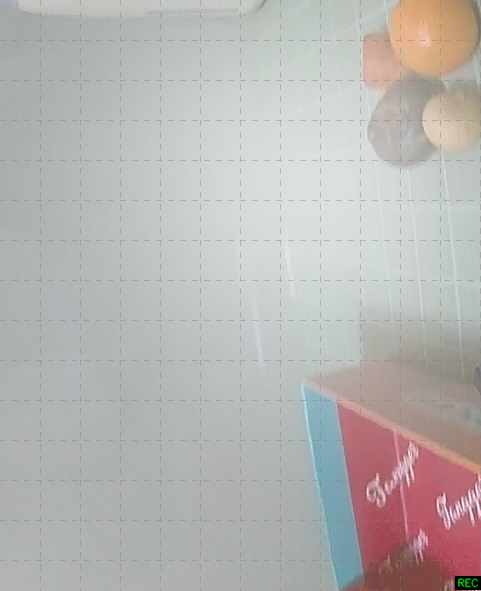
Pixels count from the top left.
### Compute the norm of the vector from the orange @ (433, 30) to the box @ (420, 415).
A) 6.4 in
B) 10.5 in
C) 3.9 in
A)

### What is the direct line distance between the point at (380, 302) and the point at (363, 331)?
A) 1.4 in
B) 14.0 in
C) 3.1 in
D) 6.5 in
A)

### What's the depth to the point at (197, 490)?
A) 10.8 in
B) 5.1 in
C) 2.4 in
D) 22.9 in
D)

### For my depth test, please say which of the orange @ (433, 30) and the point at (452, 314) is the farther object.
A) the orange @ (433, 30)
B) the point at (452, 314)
B)

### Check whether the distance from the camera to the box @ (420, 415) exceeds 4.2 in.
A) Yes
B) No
A)

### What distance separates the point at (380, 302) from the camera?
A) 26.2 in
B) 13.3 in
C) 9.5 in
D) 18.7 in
B)

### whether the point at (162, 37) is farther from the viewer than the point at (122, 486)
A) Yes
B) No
B)

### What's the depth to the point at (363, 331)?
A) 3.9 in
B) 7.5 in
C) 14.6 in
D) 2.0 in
C)

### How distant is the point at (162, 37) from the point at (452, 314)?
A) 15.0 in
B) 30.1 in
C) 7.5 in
A)

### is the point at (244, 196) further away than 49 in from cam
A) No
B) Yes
A)

